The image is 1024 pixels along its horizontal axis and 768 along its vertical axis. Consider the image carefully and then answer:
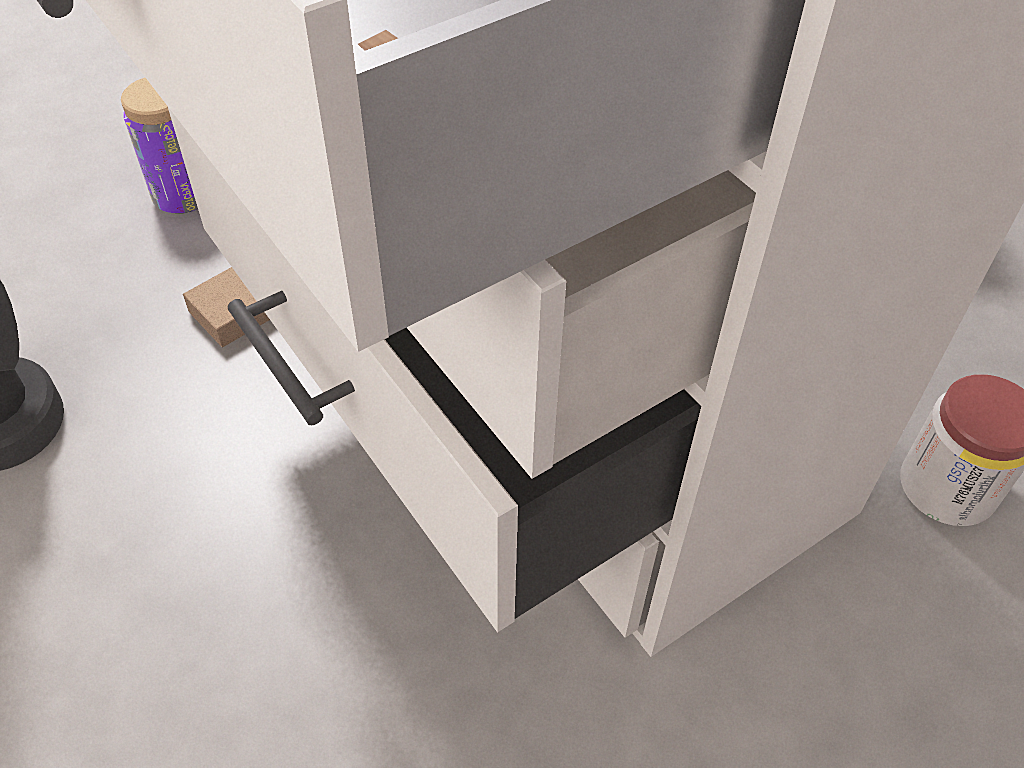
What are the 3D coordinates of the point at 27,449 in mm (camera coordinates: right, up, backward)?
(-396, -54, -857)

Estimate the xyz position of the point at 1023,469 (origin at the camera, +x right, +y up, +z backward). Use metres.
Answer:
(0.383, -0.064, -0.785)

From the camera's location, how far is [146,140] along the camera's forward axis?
976 mm

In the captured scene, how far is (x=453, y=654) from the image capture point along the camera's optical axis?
769 mm

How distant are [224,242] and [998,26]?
53.4 centimetres

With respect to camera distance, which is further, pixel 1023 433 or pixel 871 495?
pixel 871 495

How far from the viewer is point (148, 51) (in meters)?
0.423

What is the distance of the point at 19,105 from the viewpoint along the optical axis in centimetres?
115.9

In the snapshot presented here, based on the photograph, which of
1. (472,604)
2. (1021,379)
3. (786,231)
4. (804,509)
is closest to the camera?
(786,231)

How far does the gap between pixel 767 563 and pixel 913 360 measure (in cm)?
20.3

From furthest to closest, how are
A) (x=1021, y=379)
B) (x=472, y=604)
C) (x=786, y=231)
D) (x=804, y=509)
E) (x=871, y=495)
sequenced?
(x=1021, y=379) → (x=871, y=495) → (x=472, y=604) → (x=804, y=509) → (x=786, y=231)

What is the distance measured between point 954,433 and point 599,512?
340mm

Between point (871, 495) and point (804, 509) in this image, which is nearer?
point (804, 509)

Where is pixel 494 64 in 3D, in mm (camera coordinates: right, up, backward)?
(-5, 94, -308)

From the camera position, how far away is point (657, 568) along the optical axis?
70.7 cm

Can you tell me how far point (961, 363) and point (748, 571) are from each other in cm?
33.1

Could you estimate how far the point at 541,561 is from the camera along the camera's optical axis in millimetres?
581

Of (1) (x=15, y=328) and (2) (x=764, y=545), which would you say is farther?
(1) (x=15, y=328)

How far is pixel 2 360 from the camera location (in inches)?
30.90

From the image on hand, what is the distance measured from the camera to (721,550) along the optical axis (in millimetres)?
694

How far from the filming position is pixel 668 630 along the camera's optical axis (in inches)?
29.49

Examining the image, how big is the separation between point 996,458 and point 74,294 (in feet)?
2.650

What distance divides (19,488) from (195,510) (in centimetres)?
14.8
